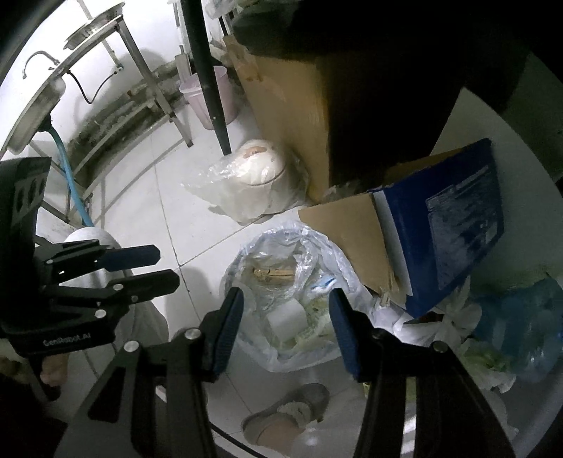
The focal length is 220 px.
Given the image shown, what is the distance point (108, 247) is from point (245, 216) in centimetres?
51.3

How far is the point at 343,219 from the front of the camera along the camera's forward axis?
313 mm

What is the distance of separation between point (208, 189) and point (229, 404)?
2.105 feet

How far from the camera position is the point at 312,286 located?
402 mm

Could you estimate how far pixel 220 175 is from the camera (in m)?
0.52

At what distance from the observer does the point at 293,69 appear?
27.7cm

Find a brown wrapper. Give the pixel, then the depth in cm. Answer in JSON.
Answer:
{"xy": [271, 273], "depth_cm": 41.4}

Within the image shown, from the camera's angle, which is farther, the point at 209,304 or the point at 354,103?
the point at 209,304

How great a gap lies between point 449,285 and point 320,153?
370 millimetres

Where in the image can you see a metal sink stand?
[138, 57]

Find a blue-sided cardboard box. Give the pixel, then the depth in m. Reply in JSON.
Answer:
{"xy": [440, 226], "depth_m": 0.210}

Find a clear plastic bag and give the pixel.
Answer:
(243,261)

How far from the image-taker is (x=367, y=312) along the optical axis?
1.053 feet

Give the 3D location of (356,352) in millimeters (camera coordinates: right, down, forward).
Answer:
(27, 44, 70)

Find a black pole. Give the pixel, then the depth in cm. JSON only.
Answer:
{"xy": [208, 78], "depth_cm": 41.0}

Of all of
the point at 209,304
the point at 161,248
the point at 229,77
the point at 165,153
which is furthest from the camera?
the point at 165,153

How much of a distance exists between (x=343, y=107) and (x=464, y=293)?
409 millimetres

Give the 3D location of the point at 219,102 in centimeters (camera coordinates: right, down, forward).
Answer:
(-18.3, -37.2, 50.0)

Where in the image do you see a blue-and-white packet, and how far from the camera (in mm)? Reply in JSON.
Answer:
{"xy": [324, 284], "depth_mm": 401}

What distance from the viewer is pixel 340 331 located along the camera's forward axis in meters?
0.10

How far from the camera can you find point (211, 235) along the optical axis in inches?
27.86

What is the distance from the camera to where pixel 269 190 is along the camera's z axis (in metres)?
0.57

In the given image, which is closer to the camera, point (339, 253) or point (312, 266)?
point (339, 253)
